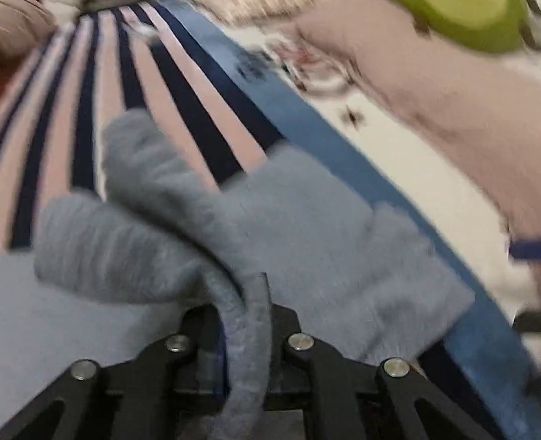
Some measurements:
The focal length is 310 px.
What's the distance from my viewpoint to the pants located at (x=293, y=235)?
0.211 metres or so.
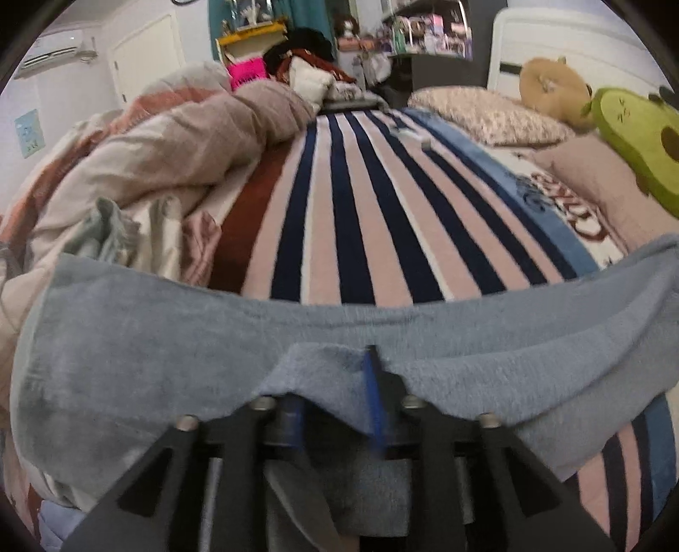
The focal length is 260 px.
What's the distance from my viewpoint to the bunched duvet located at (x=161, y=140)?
0.310 metres or so.
